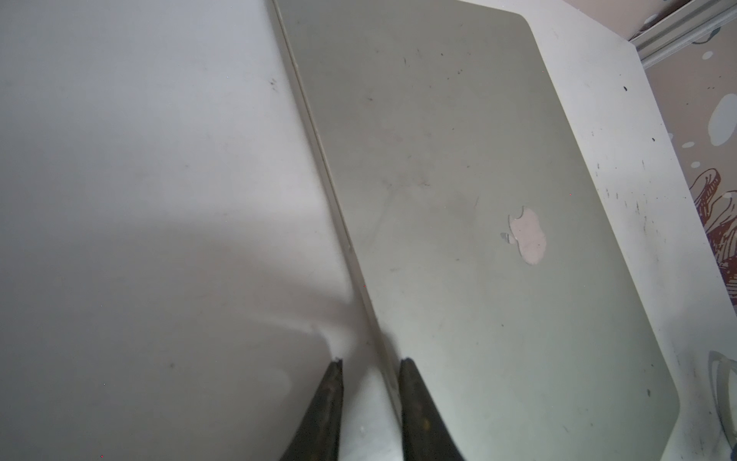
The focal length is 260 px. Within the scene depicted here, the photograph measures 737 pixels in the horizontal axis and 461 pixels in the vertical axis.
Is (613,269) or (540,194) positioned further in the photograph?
(613,269)

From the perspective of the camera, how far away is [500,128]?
0.516 ft

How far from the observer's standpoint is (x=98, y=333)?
2.79 inches

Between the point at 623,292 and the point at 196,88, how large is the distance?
27.2cm

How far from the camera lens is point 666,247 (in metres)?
0.276

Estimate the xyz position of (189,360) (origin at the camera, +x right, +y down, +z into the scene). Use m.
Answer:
(-0.054, 0.038, 0.079)

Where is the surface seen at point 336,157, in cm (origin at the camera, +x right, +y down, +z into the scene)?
(-1.2, -2.6, 10.4)

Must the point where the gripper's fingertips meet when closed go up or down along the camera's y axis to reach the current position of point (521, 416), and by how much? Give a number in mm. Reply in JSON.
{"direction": "down", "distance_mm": 30}

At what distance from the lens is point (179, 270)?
3.24 inches

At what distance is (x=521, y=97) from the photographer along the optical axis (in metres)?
0.177

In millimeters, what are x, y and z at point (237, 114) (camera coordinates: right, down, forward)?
(-50, -41, 100)

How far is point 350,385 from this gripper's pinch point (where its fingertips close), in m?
0.009

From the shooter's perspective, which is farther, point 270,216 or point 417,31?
point 417,31

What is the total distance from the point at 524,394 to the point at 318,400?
0.101 meters

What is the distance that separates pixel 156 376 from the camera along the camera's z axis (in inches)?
2.93

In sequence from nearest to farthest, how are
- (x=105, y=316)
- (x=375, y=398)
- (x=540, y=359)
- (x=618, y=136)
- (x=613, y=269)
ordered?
(x=105, y=316) → (x=375, y=398) → (x=540, y=359) → (x=613, y=269) → (x=618, y=136)

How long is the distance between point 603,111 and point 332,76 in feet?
1.057

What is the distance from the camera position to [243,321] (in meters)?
0.087

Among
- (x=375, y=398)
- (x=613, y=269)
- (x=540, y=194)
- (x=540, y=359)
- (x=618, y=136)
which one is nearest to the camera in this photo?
(x=375, y=398)

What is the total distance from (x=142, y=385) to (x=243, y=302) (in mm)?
32

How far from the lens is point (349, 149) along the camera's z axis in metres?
0.107

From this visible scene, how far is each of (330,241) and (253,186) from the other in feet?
0.115

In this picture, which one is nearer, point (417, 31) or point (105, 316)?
point (105, 316)

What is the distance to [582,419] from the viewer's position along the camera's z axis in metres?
0.132

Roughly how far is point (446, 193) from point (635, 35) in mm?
580

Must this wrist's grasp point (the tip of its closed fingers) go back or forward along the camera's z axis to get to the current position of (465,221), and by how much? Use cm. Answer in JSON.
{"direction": "forward", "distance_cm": 3.1}

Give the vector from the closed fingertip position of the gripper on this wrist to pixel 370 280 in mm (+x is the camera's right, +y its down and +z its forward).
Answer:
(2, -31, 4)
